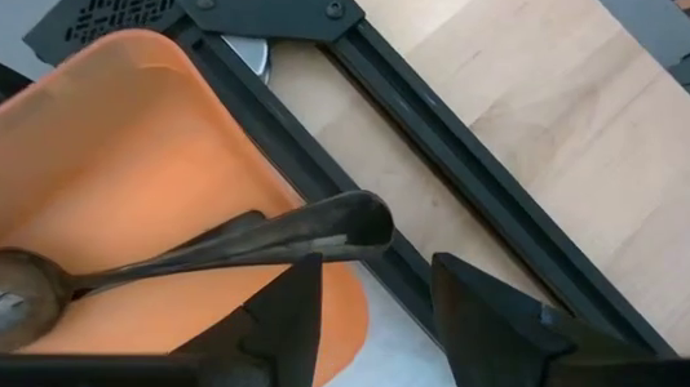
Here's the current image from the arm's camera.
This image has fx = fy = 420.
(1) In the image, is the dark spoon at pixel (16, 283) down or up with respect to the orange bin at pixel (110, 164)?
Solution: down
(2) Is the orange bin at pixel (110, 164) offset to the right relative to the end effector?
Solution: no
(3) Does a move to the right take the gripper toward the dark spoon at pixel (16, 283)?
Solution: no
